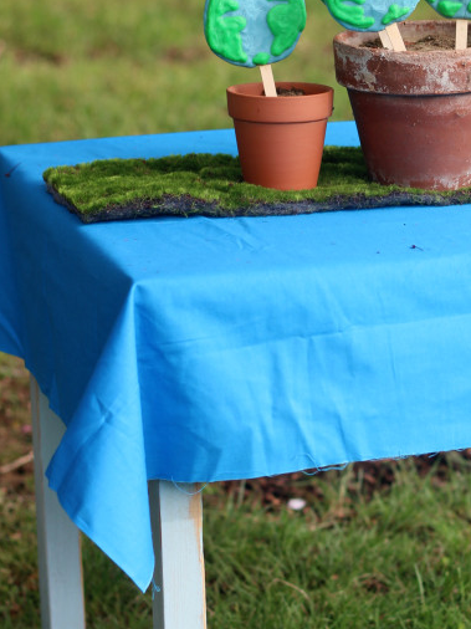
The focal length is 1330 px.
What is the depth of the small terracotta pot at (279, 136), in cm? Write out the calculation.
Edge pixels: (279, 81), (279, 189)
True span ≈ 17.0 cm
Apparent span = 189 − 81 = 108 px
Distance from the camera = focal length × true span / apparent span = 1330 × 17.0 / 108 = 209.4 cm
